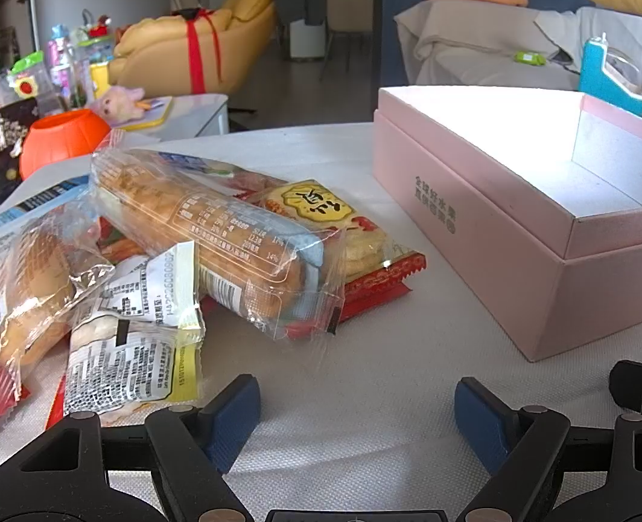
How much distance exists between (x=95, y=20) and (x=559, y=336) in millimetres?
4026

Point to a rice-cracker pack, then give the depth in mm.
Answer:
(353,238), 198 mm

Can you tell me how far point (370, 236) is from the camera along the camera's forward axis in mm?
201

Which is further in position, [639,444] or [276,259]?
[276,259]

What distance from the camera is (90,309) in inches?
6.59

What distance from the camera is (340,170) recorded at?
1.119 ft

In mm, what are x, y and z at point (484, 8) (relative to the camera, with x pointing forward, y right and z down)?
(1467, 606, -979)

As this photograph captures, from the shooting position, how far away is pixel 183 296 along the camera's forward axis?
161mm

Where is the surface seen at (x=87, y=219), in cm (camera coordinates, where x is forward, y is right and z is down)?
(21.2, -12.1, -2.3)

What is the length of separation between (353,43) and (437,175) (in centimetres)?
362.6

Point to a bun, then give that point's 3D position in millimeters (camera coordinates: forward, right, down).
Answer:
(33,292), at (165, -123, 12)

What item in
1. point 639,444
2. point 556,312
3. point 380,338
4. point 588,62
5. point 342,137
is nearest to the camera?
point 639,444

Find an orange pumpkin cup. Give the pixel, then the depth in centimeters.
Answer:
[63,138], 53.1 centimeters

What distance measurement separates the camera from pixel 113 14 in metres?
3.232

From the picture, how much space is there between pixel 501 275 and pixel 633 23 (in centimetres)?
153.0

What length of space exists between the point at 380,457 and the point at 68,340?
144 mm

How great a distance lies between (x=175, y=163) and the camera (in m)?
0.235

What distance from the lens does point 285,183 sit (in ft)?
0.802

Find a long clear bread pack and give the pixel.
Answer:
[208, 226]

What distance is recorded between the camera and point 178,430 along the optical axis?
0.273ft

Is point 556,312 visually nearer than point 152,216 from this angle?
Yes
